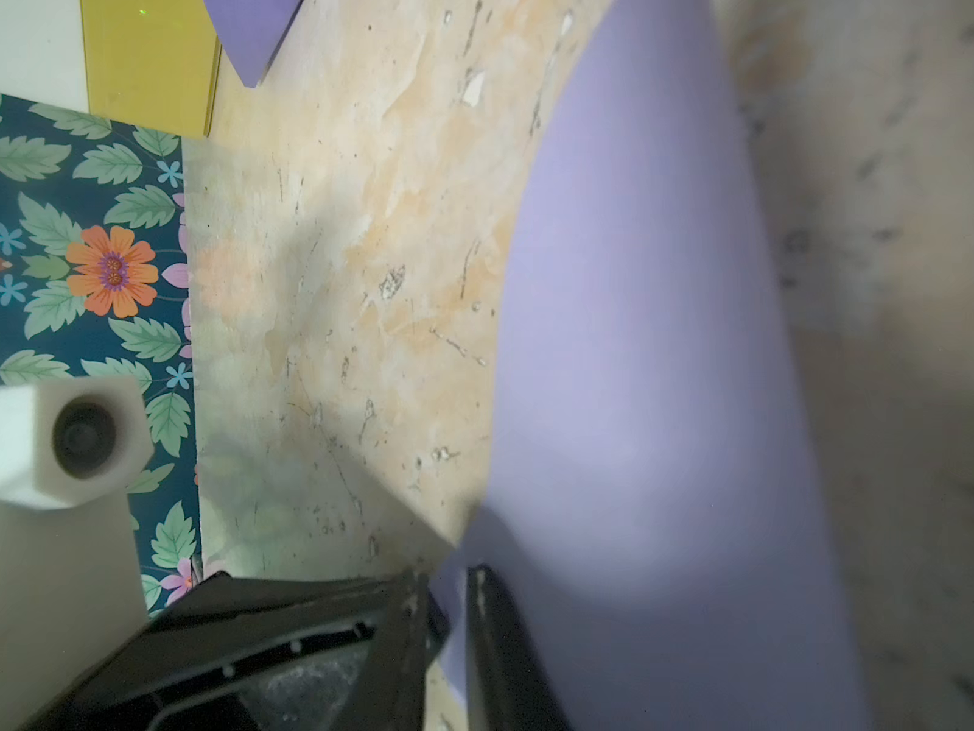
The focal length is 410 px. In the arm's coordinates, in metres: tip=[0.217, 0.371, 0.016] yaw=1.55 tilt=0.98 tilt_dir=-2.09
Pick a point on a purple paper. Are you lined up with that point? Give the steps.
Purple paper: at (248, 44)
Going straight down, the gripper lands at: (451, 582)
Gap right in the picture ≈ -0.143 m
Gap up in the picture ≈ 0.182 m
Picture right, in the arm's axes = (cos(yaw), sin(yaw)) = (cos(1.55), sin(1.55)) = (0.021, 1.000)
Picture up, in the arm's axes = (-sin(yaw), cos(yaw)) = (-1.000, 0.021)
Move = gap right * picture right + gap up * picture up = -0.143 * (0.021, 1.000) + 0.182 * (-1.000, 0.021) = (-0.185, -0.139) m
Target = tip + move = (0.217, 0.371) + (-0.185, -0.139) = (0.032, 0.232) m
Distance to move = sqrt((-0.185)^2 + (-0.139)^2) = 0.231 m
Lined up (within 0.02 m)? 0.231 >= 0.02, so no
